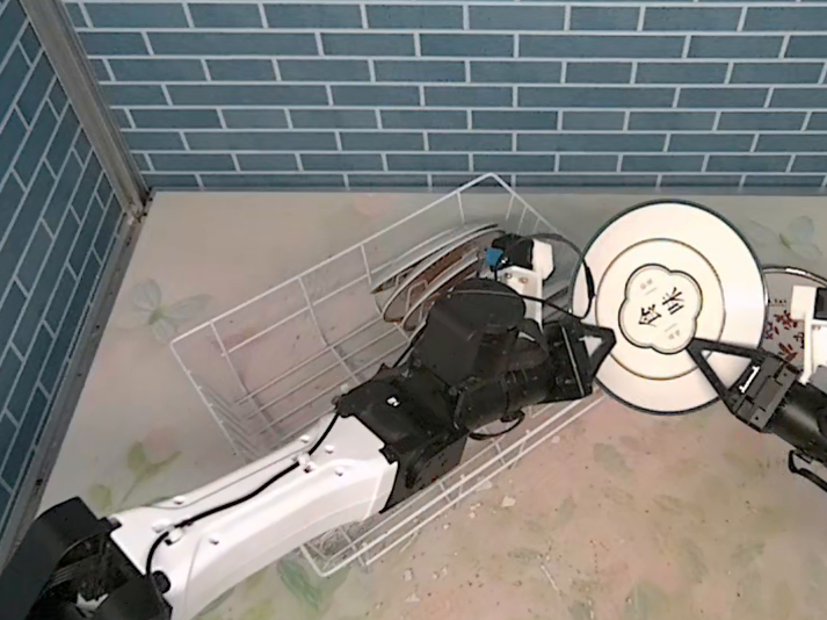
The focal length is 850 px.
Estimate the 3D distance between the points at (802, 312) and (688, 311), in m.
0.102
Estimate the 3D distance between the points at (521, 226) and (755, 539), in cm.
45.4
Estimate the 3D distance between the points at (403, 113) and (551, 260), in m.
0.502
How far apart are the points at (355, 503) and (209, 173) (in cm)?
82.4
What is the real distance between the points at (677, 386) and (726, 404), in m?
0.055
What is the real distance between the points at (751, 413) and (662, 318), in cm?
12.1
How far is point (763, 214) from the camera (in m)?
1.213
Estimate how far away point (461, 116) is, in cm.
117.4
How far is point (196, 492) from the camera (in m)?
0.497
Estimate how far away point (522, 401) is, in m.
0.691
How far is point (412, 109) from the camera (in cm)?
116.9
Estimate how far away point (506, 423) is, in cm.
70.3
